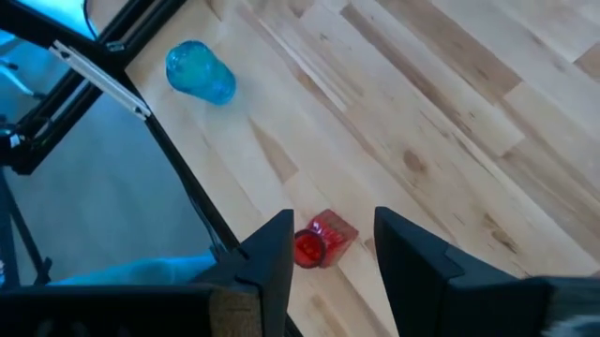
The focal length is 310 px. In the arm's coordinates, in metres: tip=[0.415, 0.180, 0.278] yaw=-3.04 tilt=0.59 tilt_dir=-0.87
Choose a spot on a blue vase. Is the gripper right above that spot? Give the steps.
Blue vase: at (199, 75)
Where the gripper would land: (397, 210)
Offset right in the image ≈ -0.229 m
Offset up in the image ≈ 0.170 m
Image right, in the arm's axes = (cos(yaw), sin(yaw)) = (cos(-3.04), sin(-3.04)) = (-0.995, -0.101)
Image up, in the arm's axes = (-sin(yaw), cos(yaw)) = (0.101, -0.995)
Move = offset right · image right + offset up · image up = -0.229 · (-0.995, -0.101) + 0.170 · (0.101, -0.995) = (0.245, -0.146) m
Goal = tip + move = (0.415, 0.180) + (0.245, -0.146) = (0.660, 0.034) m
Distance to move = √(0.245² + (-0.146)²) = 0.285 m
Lined up (within 0.02 m)? 0.285 ≥ 0.02, so no
